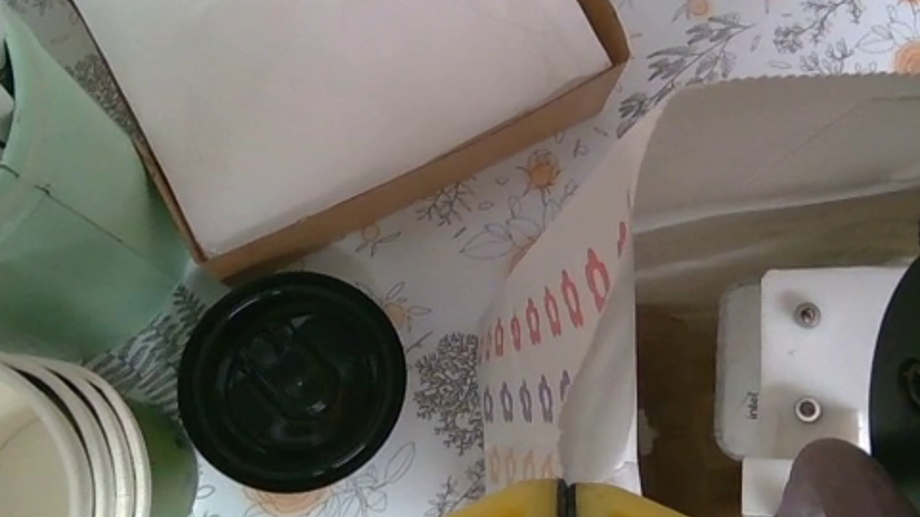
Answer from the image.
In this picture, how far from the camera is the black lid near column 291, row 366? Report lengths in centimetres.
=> approx. 32.3 centimeters
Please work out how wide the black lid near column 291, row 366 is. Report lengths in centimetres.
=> approx. 8.8 centimeters
